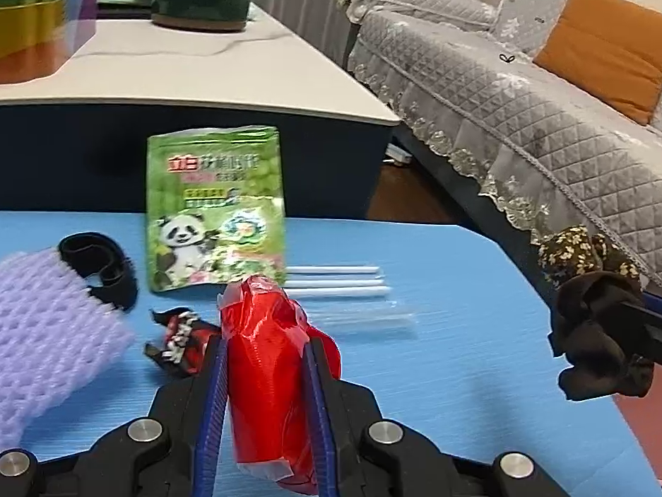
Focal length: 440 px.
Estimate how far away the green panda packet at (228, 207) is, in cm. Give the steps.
True size ≈ 10.1 cm
Endpoints: (146, 212), (284, 205)
Apparent size = sqrt((284 - 146)^2 + (212 - 205)^2) = 138 px
Depth = focal length * true size / apparent size = 440 * 10.1 / 138 = 32.2 cm
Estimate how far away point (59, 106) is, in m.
0.28
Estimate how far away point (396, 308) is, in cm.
31.0
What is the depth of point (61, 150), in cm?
30.4
